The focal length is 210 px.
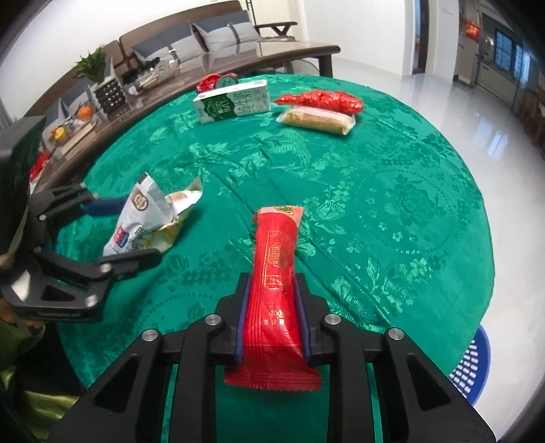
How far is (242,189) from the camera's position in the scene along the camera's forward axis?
0.19m

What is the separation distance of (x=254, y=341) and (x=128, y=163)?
346 mm

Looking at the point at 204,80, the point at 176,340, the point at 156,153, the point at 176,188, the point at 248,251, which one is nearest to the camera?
the point at 176,340

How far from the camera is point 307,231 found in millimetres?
156

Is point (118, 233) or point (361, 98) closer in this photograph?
point (118, 233)

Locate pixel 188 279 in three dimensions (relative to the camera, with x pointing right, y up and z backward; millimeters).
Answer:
(-63, -42, -150)

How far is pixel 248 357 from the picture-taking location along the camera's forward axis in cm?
7.3

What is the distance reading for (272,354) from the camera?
0.07 meters

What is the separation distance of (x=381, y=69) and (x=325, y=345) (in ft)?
8.81

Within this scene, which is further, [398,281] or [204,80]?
[204,80]

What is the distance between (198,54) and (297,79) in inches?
67.10

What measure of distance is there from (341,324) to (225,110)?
1.050 ft

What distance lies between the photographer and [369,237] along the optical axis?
0.15 metres

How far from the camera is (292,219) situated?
135mm

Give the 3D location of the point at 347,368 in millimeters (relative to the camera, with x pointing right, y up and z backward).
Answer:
(23, -43, -50)

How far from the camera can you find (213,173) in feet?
0.71

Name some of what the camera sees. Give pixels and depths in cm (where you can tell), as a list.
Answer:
- blue basket [473, 368]
- milk carton [231, 102]: 27.7 cm
- red bag [320, 99]: 24.3 cm
- red wrapper [276, 290]: 9.4 cm
- tan packet [317, 119]: 22.7 cm

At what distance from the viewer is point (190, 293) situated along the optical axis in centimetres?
14.3
